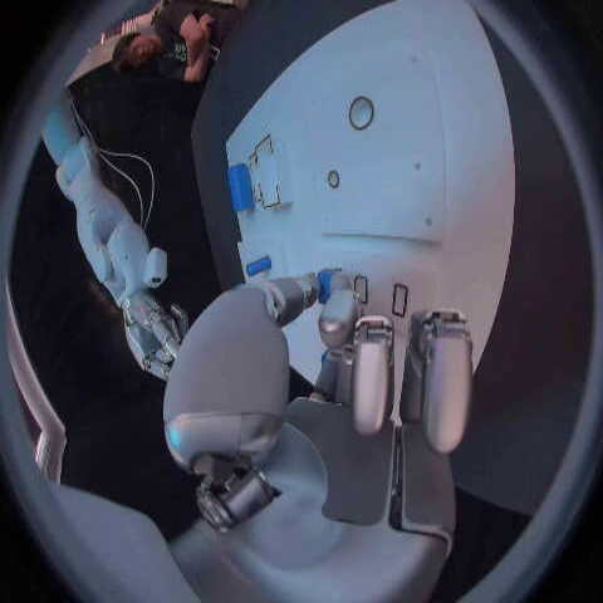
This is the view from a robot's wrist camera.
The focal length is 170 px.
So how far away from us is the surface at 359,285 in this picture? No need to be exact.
16 cm.
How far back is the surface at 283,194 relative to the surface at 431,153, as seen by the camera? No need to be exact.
Looks like 10 cm.
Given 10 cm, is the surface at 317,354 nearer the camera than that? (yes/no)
No
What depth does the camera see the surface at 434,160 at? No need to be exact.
The surface at 434,160 sits about 8 cm away.
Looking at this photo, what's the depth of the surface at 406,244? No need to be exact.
Somewhere near 11 cm.
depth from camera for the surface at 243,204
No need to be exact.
Estimated at 23 cm.
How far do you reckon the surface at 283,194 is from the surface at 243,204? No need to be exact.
They're about 8 cm apart.
